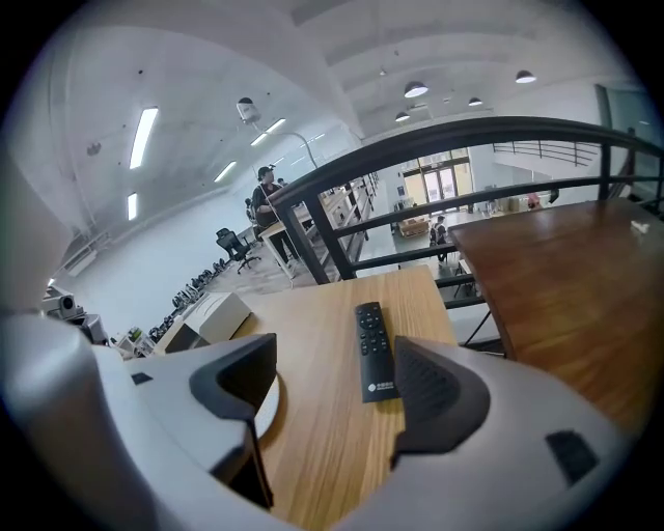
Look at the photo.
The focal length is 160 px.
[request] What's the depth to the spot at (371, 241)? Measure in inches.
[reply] 76.3 inches
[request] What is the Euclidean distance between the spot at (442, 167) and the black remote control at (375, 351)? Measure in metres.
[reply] 8.220 metres
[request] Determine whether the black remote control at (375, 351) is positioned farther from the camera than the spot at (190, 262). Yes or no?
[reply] no
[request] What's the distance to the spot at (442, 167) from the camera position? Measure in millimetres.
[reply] 5432 millimetres
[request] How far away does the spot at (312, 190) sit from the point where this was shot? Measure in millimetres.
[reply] 506 millimetres
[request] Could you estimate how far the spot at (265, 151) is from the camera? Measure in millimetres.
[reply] 4289 millimetres
